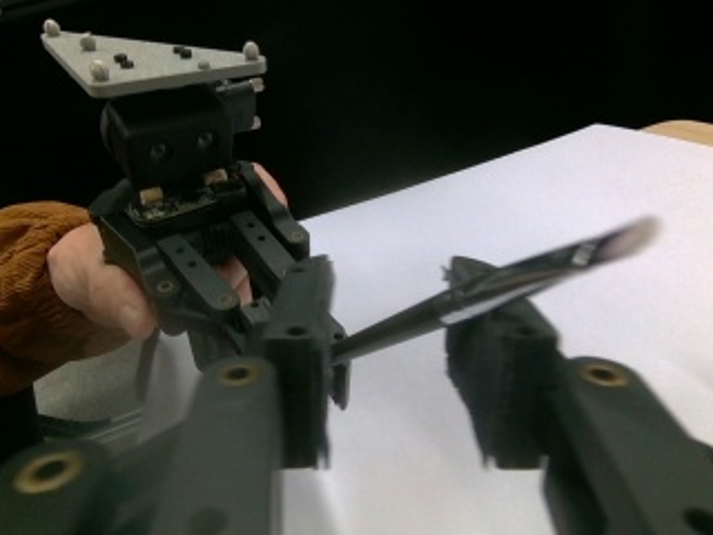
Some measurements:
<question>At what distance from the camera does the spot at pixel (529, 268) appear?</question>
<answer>approx. 7.4 centimeters</answer>
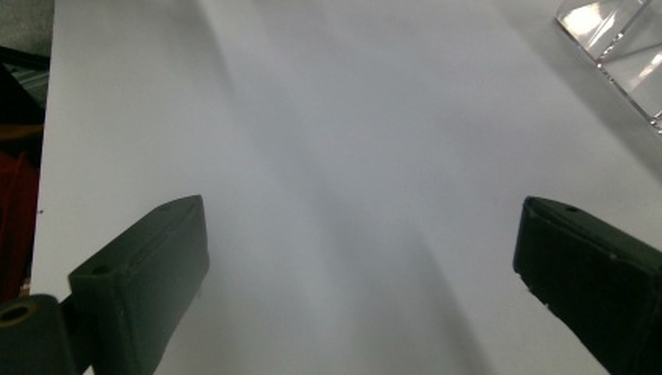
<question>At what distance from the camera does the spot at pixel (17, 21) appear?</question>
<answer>approx. 129.7 centimeters</answer>
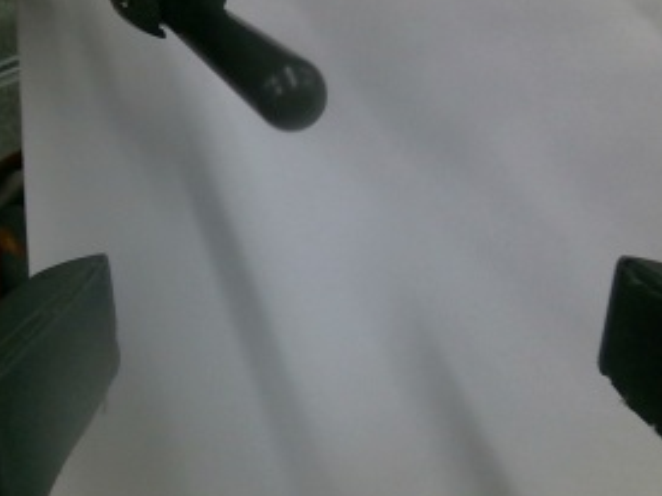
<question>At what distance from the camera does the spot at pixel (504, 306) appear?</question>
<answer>approx. 18.1 centimeters</answer>
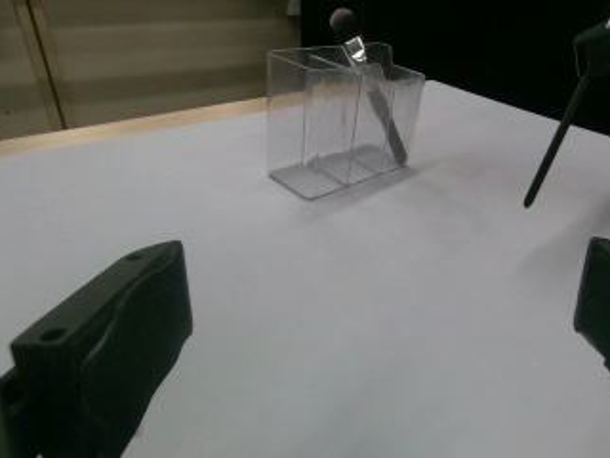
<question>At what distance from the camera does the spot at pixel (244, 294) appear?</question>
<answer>approx. 23.7 centimeters</answer>
